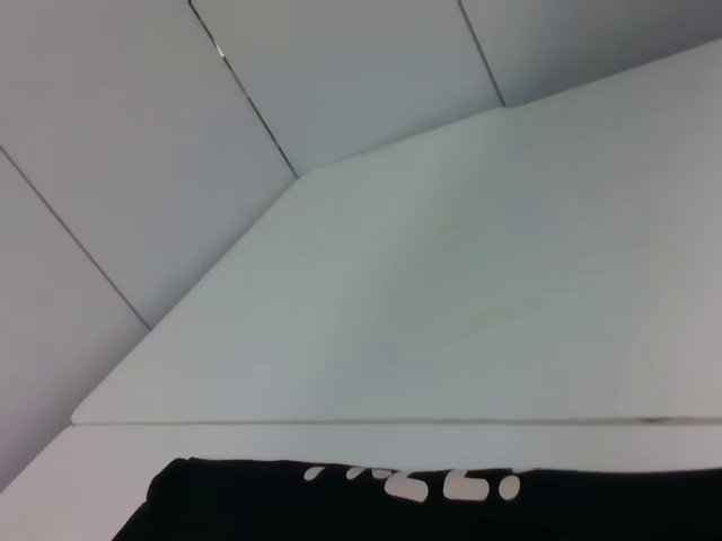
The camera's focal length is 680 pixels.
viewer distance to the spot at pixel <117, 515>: 59.3 cm
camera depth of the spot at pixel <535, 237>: 61.9 cm
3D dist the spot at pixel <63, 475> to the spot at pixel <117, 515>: 15.6 cm
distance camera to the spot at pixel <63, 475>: 71.3 cm
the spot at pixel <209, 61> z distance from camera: 107.1 cm
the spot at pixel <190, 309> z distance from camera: 93.1 cm
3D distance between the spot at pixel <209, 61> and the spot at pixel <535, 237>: 67.2 cm
